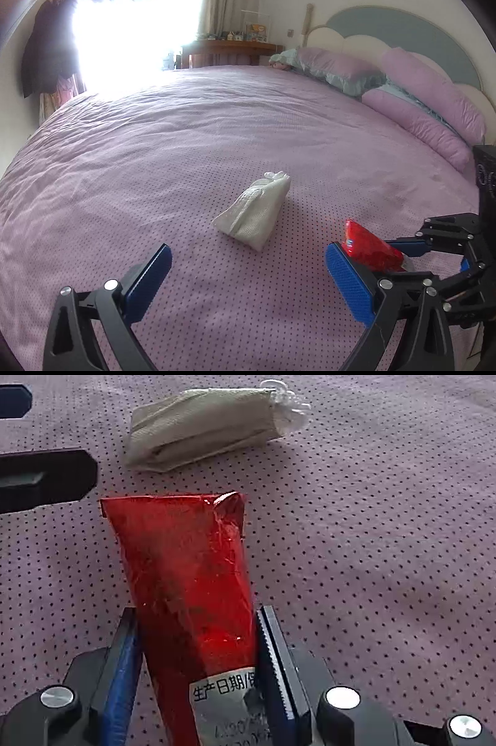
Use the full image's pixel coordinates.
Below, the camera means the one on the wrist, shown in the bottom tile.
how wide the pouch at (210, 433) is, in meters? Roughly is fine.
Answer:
Approximately 0.03 meters.
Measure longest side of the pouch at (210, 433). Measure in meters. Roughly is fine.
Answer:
Approximately 0.09 meters.
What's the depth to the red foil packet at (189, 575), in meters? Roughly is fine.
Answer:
Approximately 0.11 meters.
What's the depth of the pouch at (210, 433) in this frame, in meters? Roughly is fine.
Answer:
Approximately 0.19 meters.
